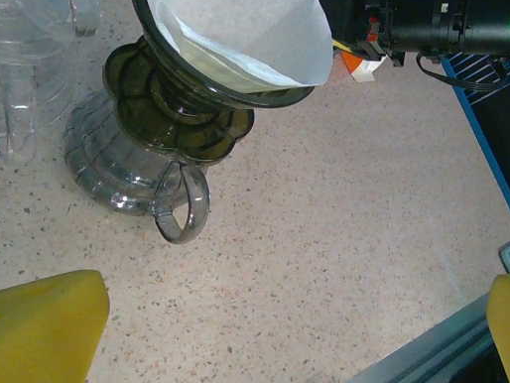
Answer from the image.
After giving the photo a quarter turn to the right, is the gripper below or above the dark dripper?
below
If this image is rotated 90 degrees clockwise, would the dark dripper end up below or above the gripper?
above
